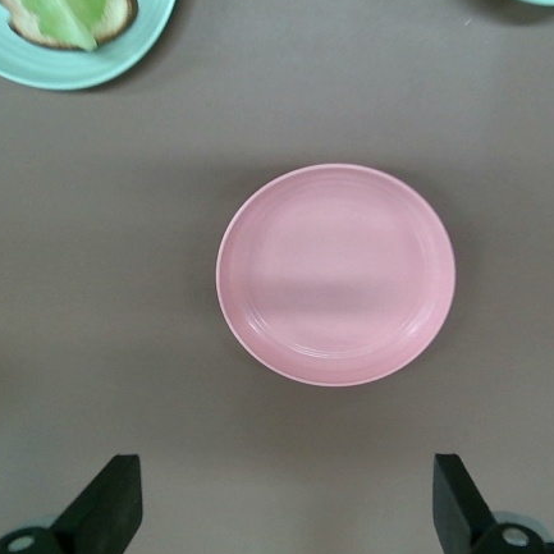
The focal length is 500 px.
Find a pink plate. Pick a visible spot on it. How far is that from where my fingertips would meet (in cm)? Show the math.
Where the fingertips would meet: pixel (288, 465), depth: about 16.4 cm
Pink plate: pixel (337, 265), depth: about 43.1 cm
Forward = object depth - fingertip depth = 43.1 - 16.4 = 26.7 cm
Right of the fingertips: about 2.5 cm
Down from the fingertips: about -7.3 cm
Straight-line distance = sqrt(forward^2 + right^2 + down^2) = sqrt(26.7^2 + 2.5^2 + (-7.3)^2) = 27.8 cm
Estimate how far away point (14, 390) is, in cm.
48.5
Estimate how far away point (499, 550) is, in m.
0.100
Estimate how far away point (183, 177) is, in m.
0.408
